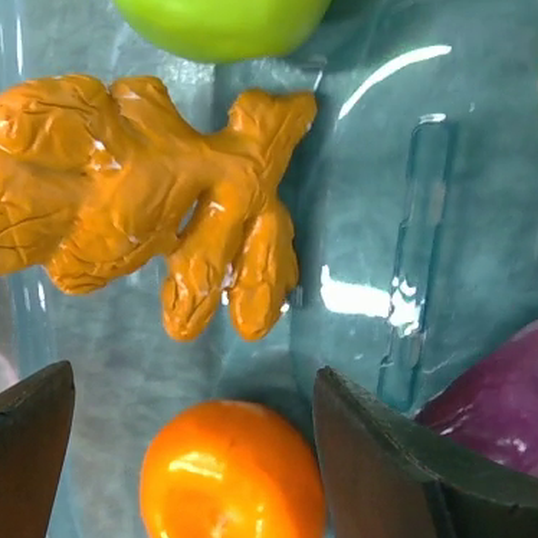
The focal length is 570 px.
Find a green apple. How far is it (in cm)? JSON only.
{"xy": [219, 15], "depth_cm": 15.0}
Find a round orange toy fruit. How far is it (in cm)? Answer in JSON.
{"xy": [232, 489], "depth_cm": 21.1}
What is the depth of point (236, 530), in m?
0.213
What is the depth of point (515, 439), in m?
0.158
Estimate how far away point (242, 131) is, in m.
0.192
